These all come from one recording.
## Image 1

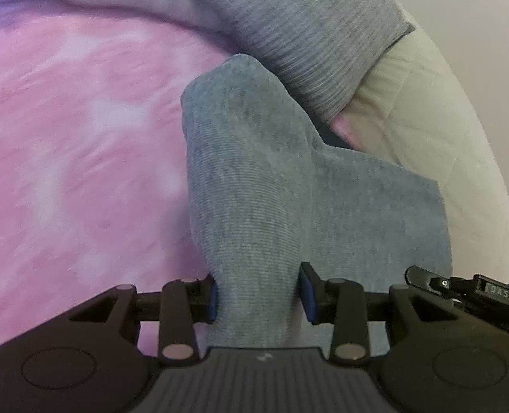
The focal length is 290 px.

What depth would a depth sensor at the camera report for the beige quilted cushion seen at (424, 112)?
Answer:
50.2 centimeters from the camera.
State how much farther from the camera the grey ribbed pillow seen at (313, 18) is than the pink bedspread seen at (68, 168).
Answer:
By about 12.7 centimeters.
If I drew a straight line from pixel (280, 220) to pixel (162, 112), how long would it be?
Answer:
I get 29.2 centimeters.
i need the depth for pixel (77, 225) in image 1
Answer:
About 25.4 centimeters.
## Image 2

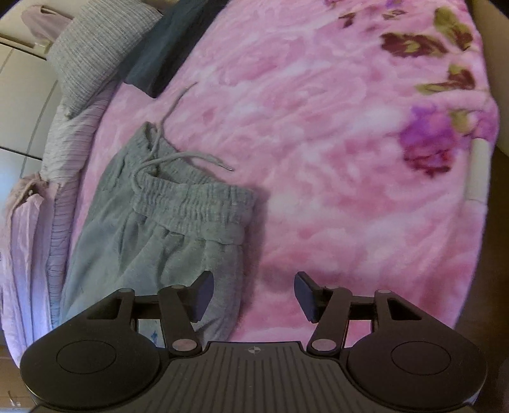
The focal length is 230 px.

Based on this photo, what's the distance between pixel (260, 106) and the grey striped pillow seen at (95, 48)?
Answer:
Estimated: 59.7 centimeters.
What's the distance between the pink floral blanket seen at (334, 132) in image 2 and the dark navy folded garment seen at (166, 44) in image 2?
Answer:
About 40.3 centimeters apart.
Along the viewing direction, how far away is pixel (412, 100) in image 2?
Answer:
Close to 13.3 centimeters.
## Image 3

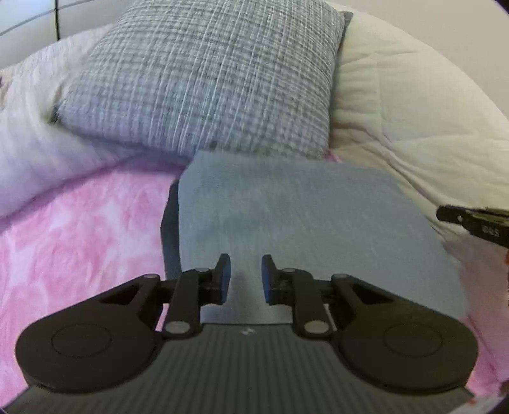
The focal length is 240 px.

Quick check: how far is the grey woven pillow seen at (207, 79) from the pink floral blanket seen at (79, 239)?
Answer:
Roughly 25.9 centimeters.
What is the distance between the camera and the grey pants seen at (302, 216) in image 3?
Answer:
The depth is 23.3 centimeters.
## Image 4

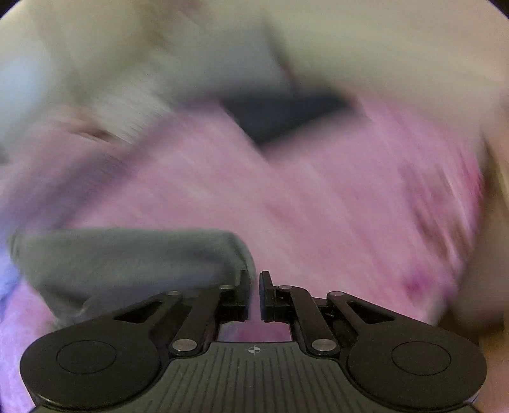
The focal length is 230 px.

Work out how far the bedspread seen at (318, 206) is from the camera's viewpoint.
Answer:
That's 41.4 centimeters.
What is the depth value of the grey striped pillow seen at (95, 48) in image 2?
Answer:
It's about 42.1 centimeters away.
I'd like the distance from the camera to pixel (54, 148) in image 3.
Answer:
Looks like 24.2 centimeters.
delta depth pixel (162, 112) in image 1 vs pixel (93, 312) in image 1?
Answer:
By about 28.8 centimeters.
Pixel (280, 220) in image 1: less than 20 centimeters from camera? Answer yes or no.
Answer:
Yes
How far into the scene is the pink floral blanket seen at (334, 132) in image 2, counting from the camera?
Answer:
Looks like 17.4 centimeters.
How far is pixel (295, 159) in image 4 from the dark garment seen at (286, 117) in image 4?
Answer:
Roughly 13.7 centimeters in a straight line.
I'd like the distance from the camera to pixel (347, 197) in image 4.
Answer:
Roughly 41.1 centimeters from the viewpoint.
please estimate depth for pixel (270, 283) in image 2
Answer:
It's about 18.7 centimeters away.
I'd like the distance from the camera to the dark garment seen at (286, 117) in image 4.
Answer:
It's about 55.7 centimeters away.
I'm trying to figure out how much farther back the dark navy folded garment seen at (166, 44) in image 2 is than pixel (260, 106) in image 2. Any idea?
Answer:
Approximately 13.0 centimeters.
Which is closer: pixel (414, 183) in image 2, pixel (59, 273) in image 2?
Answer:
Pixel (414, 183) in image 2 is in front.
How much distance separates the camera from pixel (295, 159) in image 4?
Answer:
Looks like 50.4 centimeters.
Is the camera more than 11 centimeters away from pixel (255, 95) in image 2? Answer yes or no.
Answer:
Yes
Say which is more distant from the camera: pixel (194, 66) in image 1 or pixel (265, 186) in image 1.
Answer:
Pixel (194, 66) in image 1 sits farther back.
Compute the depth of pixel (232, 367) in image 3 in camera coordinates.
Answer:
It's roughly 4.7 centimeters from the lens.
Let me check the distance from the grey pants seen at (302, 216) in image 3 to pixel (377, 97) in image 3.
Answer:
23.2 centimeters
